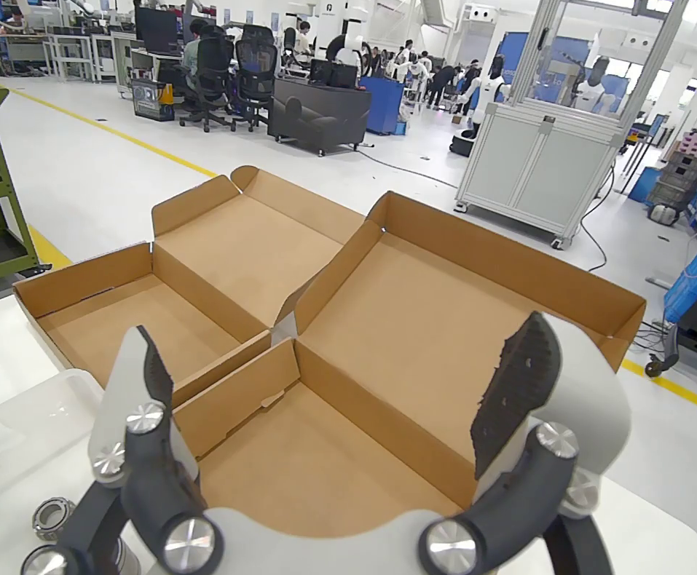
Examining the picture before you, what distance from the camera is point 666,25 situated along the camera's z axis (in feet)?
7.04

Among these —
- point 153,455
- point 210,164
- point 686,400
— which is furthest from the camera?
point 210,164

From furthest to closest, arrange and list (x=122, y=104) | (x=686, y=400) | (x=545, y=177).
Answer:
(x=122, y=104) → (x=545, y=177) → (x=686, y=400)

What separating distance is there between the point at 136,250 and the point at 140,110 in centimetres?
444.6

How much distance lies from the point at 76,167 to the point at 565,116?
360.4cm

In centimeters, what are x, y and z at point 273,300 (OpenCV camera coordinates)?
(-11.3, 2.2, 50.7)

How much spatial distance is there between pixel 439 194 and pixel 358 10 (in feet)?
6.91

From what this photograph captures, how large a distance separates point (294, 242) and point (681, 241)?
476.5 cm

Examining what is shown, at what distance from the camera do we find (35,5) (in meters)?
4.46

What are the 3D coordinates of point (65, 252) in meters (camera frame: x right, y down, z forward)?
(-1.395, -0.174, 1.647)

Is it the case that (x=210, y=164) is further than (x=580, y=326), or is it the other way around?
(x=210, y=164)

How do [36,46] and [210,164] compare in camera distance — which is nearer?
[210,164]

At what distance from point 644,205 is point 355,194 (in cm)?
418.6

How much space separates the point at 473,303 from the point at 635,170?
572.1 cm

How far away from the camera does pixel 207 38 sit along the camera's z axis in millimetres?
3603

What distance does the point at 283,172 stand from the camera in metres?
3.24

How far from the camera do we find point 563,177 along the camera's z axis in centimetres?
262.7

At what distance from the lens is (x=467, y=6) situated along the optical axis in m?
5.99

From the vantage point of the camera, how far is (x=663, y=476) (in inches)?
45.86

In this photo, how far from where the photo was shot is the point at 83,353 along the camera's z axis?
0.47m

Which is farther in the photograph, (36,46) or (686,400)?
(36,46)

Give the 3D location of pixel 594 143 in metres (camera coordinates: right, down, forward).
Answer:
(1.694, -0.992, 2.437)

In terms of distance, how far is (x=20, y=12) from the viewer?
4.41m
